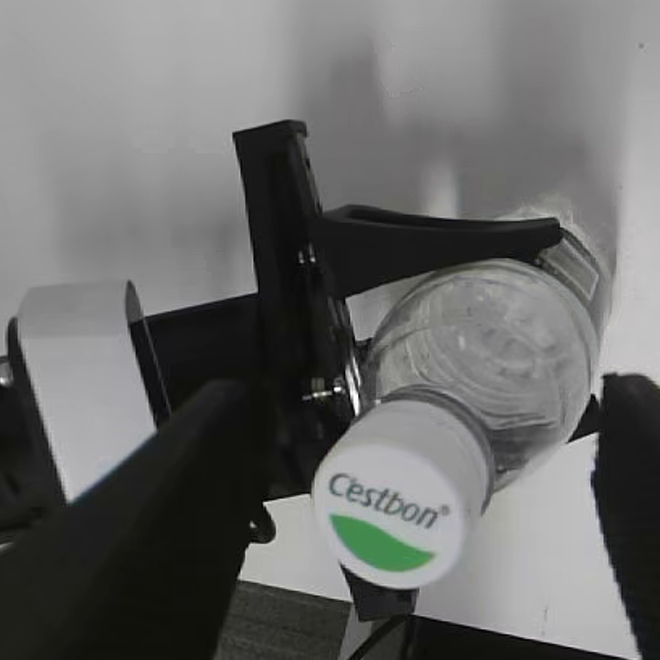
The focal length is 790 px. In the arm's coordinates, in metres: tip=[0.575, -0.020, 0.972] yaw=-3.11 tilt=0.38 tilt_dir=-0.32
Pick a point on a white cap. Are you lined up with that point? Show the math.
White cap: at (402, 486)
Where the gripper would land: (599, 190)
Gap right in the image ~ -0.013 m
Gap up in the image ~ -0.025 m
Image right, in the arm's axes = (cos(yaw), sin(yaw)) = (cos(-3.11), sin(-3.11)) = (-1.000, -0.032)
Image up, in the arm's axes = (-sin(yaw), cos(yaw)) = (0.032, -1.000)
Move = gap right * image right + gap up * image up = -0.013 * (-1.000, -0.032) + (-0.025) * (0.032, -1.000) = (0.012, 0.025) m
New position = tip + move = (0.575, -0.020) + (0.012, 0.025) = (0.587, 0.005) m
Length of the move = sqrt(0.012**2 + 0.025**2) = 0.028 m
Lined up (within 0.02 m)? 0.028 >= 0.02, so no
